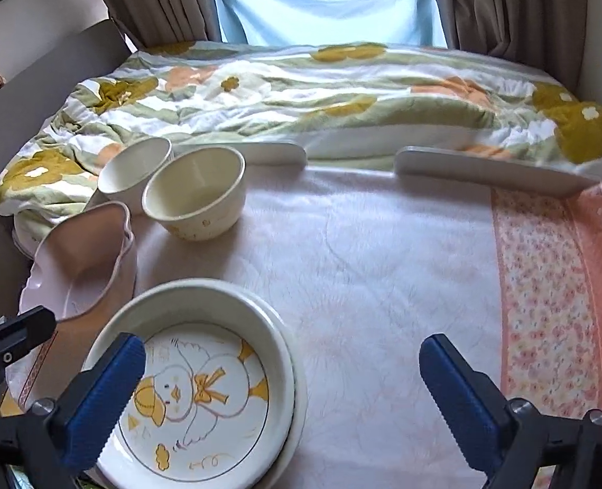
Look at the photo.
- For this image, determine the depth of pixel (x=126, y=164). Give it in mm. No need to be exact. Say it as you would aloud.
- Four hundred one millimetres
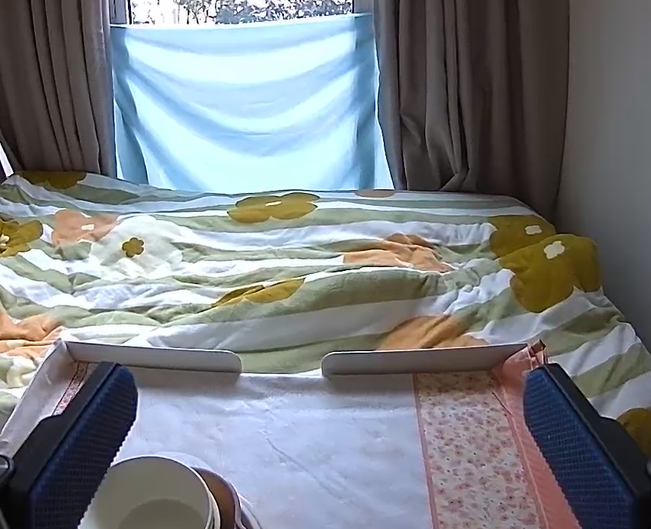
- For this image, determine the depth of pixel (x=518, y=103). Give it in mm. No need to be exact. Say it as you would aloud.
- One thousand three hundred fifty-four millimetres
